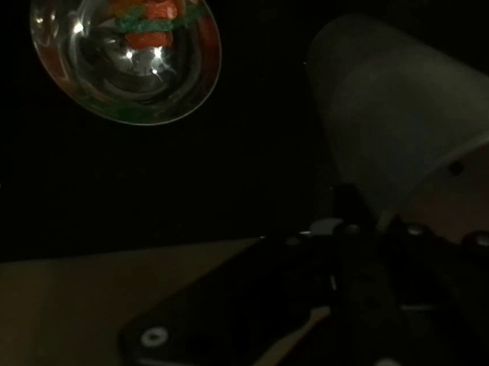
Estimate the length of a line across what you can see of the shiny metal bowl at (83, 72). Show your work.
Physical size: about 12.2 cm
Edge pixels: (33, 44), (220, 44)
Apparent size = 220 - 33 = 187 px
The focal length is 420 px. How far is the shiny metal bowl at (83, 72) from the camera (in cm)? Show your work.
Depth = focal length * physical size / apparent size = 420 * 12.2 / 187 = 27.4 cm
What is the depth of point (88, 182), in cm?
42.2
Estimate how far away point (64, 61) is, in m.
0.29
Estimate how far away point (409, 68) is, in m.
0.17
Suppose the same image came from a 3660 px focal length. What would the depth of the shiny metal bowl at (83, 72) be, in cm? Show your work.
Depth = focal length * physical size / apparent size = 3660 * 12.2 / 187 = 238.8 cm
